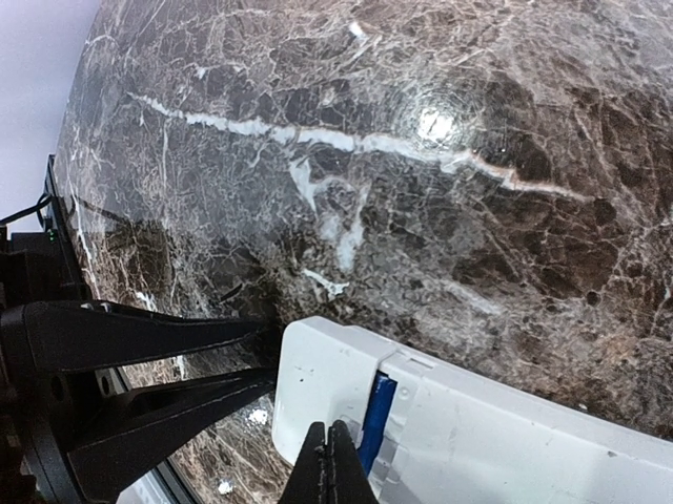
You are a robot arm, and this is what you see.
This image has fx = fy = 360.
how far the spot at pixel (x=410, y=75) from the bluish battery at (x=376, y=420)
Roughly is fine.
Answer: approximately 4 inches
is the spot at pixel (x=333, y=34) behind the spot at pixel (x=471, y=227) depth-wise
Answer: yes
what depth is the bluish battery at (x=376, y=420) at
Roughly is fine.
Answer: approximately 3 inches
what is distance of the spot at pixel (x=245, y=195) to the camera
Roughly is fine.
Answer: approximately 6 inches
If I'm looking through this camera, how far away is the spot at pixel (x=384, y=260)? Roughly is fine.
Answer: approximately 4 inches
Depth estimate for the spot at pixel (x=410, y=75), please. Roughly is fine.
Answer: approximately 4 inches
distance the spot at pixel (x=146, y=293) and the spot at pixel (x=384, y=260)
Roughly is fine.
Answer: approximately 6 inches
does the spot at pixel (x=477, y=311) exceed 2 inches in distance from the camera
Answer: yes
